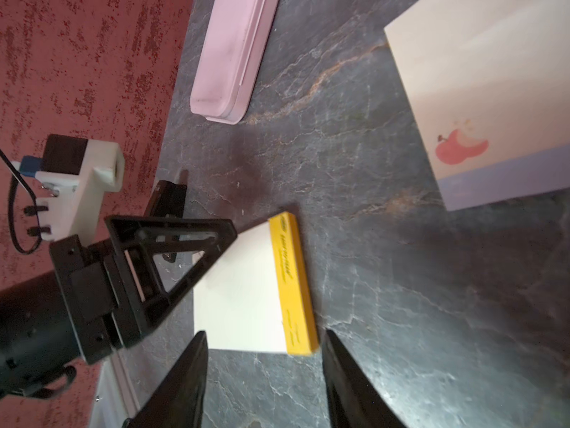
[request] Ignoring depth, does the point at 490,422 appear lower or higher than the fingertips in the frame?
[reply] Lower
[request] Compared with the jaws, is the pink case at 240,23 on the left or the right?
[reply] Left
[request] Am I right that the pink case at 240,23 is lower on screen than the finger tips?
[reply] No
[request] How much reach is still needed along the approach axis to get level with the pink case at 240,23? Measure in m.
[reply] About 0.222 m
